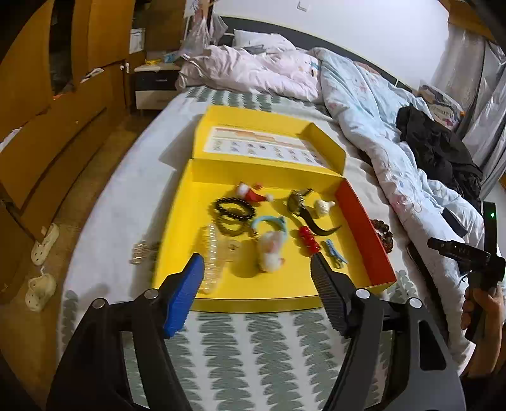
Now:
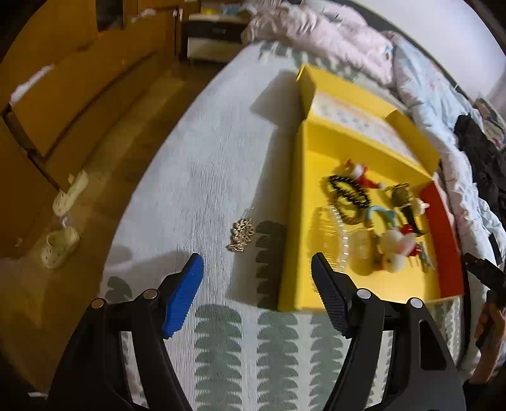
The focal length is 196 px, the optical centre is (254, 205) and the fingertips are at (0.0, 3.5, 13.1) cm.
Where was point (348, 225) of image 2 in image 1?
[230, 237]
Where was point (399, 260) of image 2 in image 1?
[269, 258]
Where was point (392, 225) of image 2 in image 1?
[283, 229]
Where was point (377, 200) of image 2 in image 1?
[268, 211]
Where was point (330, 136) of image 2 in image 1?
[215, 166]
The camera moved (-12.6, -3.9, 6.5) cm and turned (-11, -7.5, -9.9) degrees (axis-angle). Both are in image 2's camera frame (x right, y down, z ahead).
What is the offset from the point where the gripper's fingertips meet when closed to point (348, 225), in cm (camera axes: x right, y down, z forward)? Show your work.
In image 1: (230, 237)
Lens distortion: too large to triangulate
Estimated depth ≈ 24.1 cm
Right of the camera ≈ 12.7 cm
Down from the camera ≈ 2.7 cm
From the fingertips = (right, down, depth) - fingertips = (12.7, 2.7, 24.1) - (0.0, 3.5, 13.1) = (12.7, -0.8, 11.0) cm
Is that point where the fingertips would close? no
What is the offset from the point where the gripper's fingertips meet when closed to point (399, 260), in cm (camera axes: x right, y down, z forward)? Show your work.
In image 1: (269, 258)
Lens distortion: too large to triangulate
Estimated depth ≈ 17.5 cm
Right of the camera ≈ 17.0 cm
Down from the camera ≈ 6.3 cm
From the fingertips = (right, down, depth) - fingertips = (17.0, 6.3, 17.5) - (0.0, 3.5, 13.1) = (17.0, 2.8, 4.4) cm
Is that point where the fingertips would close? no
